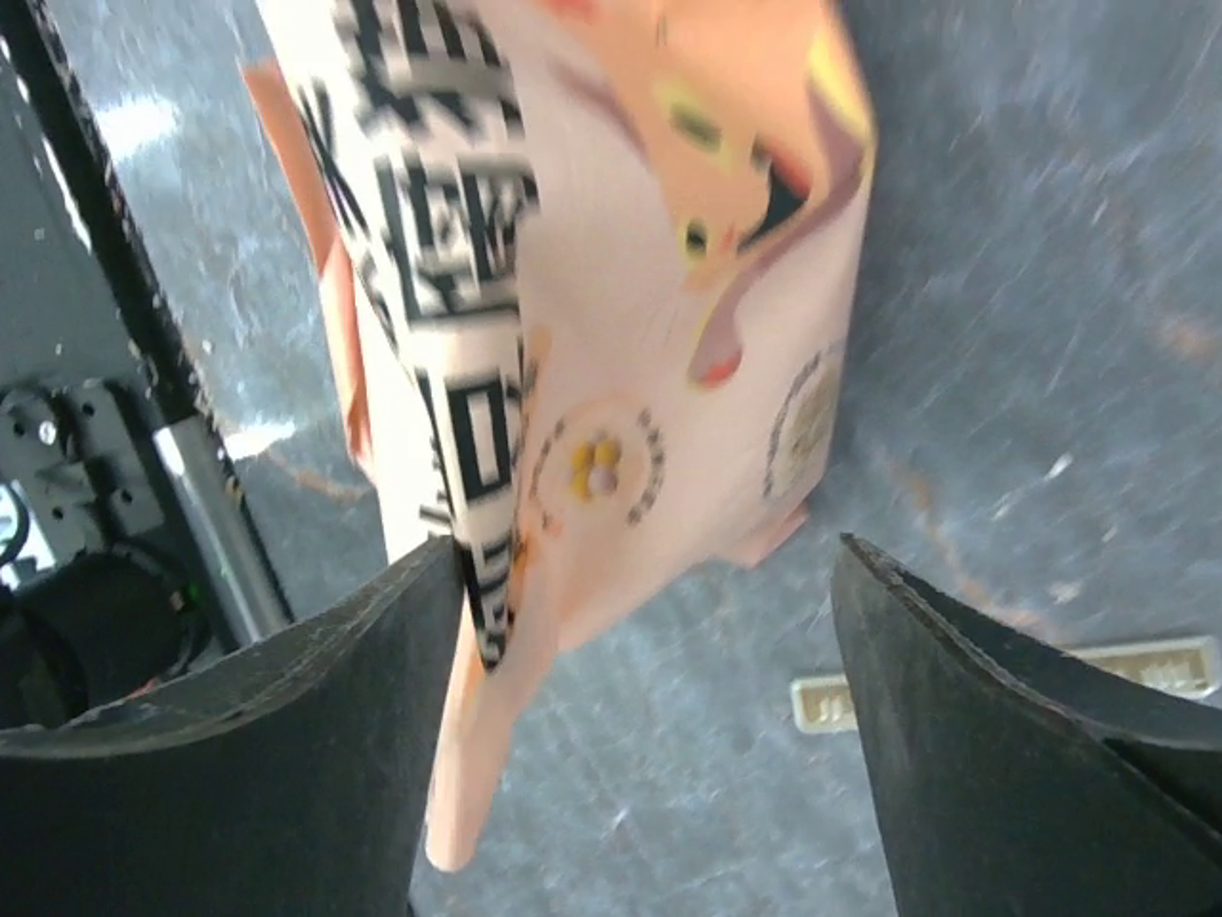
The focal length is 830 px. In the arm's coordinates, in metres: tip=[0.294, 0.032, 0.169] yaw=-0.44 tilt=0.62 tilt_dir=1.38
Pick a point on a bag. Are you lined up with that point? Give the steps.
Bag: pixel (579, 167)
Going straight down, the gripper lands at: (690, 463)
Offset right in the picture ≈ -0.013 m
Offset up in the picture ≈ 0.068 m
Picture right, in the arm's axes = (cos(yaw), sin(yaw)) = (cos(-0.44), sin(-0.44)) = (0.905, -0.426)
Picture up, in the arm's axes = (-sin(yaw), cos(yaw)) = (0.426, 0.905)
Move = offset right × picture right + offset up × picture up = -0.013 × (0.905, -0.426) + 0.068 × (0.426, 0.905) = (0.017, 0.067) m
Goal = tip + move = (0.294, 0.032) + (0.017, 0.067) = (0.311, 0.099) m
Length of the move = √(0.017² + 0.067²) = 0.069 m
Lined up (within 0.02 m)? 0.069 ≥ 0.02, so no
